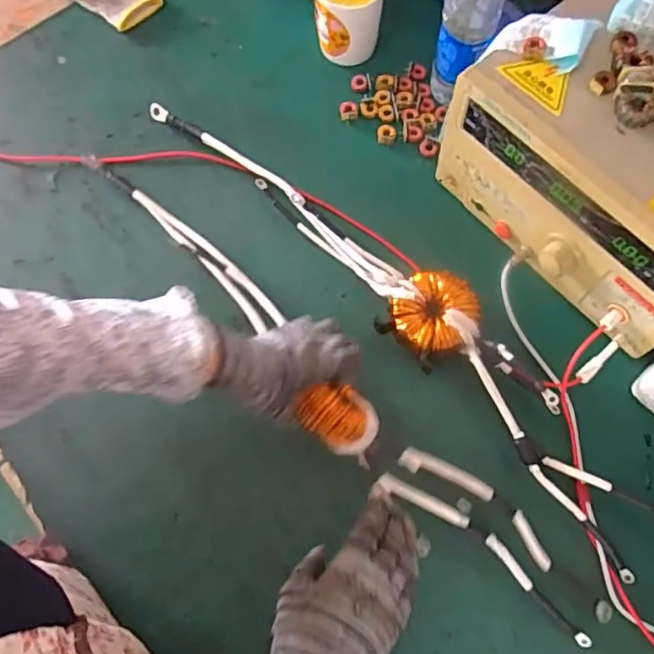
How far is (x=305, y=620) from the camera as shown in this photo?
37.3 centimetres

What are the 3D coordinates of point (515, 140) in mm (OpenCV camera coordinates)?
(185, -180, 555)

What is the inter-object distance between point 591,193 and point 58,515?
603mm

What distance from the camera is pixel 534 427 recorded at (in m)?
0.576

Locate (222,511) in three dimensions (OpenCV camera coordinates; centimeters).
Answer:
(-10.5, 18.8, 56.5)

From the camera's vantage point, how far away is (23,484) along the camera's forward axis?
588 millimetres

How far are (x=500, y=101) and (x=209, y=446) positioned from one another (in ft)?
1.468

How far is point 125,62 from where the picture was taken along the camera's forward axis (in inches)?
31.21

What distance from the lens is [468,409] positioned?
589 mm

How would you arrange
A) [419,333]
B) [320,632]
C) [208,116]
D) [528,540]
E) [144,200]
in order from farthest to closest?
1. [208,116]
2. [144,200]
3. [419,333]
4. [528,540]
5. [320,632]

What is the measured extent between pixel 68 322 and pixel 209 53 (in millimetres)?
541

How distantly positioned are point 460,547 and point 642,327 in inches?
11.49

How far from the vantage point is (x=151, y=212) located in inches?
27.01

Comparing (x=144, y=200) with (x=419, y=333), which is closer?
(x=419, y=333)

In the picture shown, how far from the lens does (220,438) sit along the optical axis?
0.586 metres

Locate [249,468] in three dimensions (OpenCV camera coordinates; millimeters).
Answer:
(-79, 147, 576)

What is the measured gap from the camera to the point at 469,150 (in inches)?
24.38

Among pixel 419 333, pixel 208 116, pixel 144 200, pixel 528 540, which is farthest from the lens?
pixel 208 116

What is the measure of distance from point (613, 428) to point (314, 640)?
0.413 m

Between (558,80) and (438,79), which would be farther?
(438,79)

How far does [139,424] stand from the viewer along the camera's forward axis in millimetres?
598

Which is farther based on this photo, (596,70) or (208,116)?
(208,116)

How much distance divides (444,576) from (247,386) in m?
0.270
